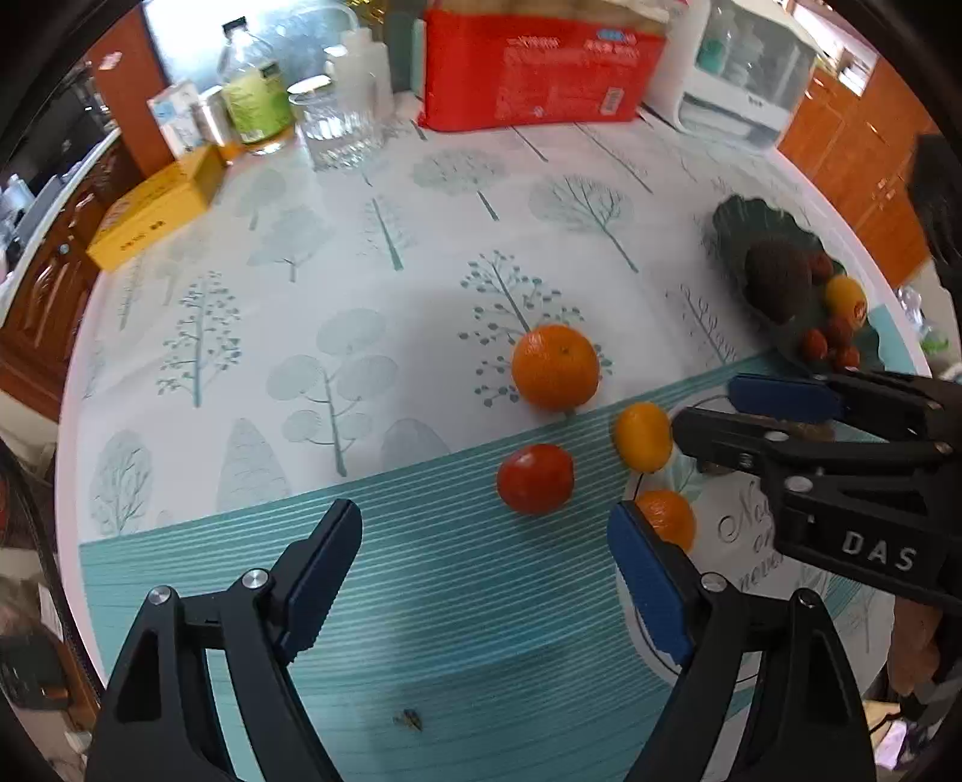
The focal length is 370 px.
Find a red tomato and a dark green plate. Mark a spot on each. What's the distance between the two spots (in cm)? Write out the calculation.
Red tomato: pixel (536, 479), depth ≈ 16.2 cm
Dark green plate: pixel (739, 221), depth ≈ 25.6 cm
Difference across the image ≈ 30.9 cm
Depth difference = 25.6 − 16.2 = 9.4 cm
Distance = √(difference across the image² + depth difference²) = √(30.9² + 9.4²) = 32.3 cm
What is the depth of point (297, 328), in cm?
21.9
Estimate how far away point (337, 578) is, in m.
0.09
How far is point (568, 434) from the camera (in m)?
0.20
